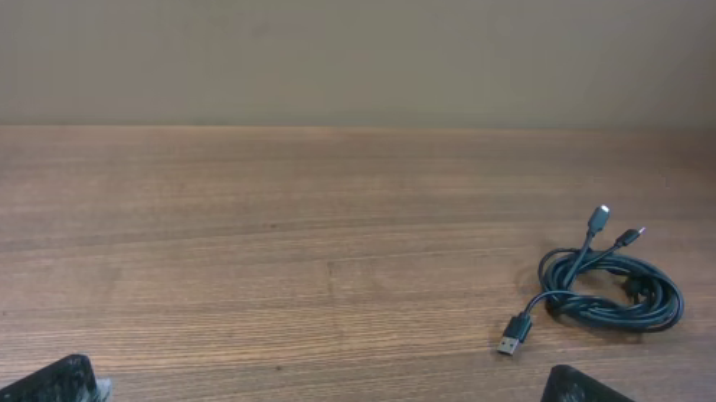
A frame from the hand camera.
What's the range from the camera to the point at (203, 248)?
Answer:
roughly 38.7 centimetres
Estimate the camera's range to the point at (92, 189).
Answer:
roughly 44.3 centimetres
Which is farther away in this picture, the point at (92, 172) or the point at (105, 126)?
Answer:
the point at (105, 126)
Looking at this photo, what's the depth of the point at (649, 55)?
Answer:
roughly 69.2 centimetres
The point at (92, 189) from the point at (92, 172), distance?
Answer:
roughly 3.8 centimetres
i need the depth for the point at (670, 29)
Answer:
roughly 67.8 centimetres
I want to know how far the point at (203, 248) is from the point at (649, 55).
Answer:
roughly 66.7 centimetres
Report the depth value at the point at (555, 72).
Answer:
roughly 67.6 centimetres
